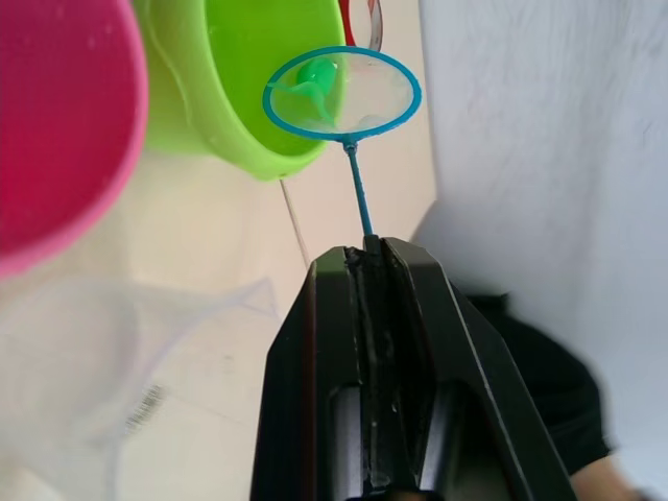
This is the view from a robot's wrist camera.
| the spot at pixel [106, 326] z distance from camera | 9.1 inches. |
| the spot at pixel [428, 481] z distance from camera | 2.5 inches. |
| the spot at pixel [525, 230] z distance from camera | 30.0 inches. |
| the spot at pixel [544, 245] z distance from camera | 30.1 inches. |
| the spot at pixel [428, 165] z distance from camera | 30.0 inches. |
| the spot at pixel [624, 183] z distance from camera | 24.0 inches. |
